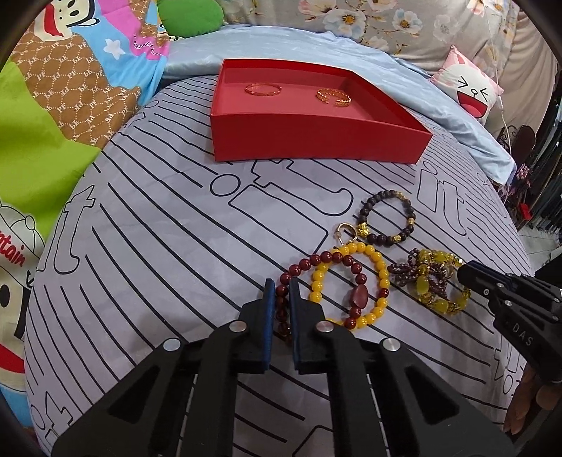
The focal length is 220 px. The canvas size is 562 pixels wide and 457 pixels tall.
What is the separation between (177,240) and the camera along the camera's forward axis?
139 mm

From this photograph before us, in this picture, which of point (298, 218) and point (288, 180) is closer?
point (298, 218)

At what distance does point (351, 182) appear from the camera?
193 millimetres

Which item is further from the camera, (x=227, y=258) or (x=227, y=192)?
(x=227, y=192)

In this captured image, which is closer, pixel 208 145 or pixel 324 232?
pixel 324 232

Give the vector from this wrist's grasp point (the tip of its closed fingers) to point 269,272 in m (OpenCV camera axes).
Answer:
(-0.007, -0.006, 0.006)

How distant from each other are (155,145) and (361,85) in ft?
1.10

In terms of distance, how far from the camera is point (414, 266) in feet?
0.45

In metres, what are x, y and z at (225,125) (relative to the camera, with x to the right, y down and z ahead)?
(-0.044, -0.082, 0.154)

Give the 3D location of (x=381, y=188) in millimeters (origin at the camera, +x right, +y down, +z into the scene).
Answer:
(100, -39, 196)

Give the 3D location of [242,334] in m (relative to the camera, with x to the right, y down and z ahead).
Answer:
(-0.014, 0.038, 0.070)

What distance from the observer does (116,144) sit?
0.19 metres

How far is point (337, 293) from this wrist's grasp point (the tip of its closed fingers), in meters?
0.04

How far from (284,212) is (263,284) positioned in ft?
0.19

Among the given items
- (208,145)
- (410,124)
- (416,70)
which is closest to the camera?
(208,145)

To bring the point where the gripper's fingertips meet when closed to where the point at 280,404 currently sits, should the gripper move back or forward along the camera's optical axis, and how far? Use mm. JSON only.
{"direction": "back", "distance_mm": 39}

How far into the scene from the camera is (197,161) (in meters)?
0.19

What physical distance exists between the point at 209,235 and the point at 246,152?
0.273ft

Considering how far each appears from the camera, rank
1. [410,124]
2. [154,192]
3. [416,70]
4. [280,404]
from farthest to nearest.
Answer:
[416,70] > [410,124] > [154,192] > [280,404]

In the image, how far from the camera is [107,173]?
165 millimetres

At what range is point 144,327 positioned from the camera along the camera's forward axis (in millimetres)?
104

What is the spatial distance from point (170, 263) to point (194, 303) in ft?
0.11

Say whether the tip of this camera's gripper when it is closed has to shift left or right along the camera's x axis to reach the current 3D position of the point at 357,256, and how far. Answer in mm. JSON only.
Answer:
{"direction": "right", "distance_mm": 56}

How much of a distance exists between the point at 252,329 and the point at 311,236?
9.3 centimetres

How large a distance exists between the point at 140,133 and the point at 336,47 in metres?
0.84

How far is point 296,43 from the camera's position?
1.697 ft

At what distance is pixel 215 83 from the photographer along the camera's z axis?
1.018 ft
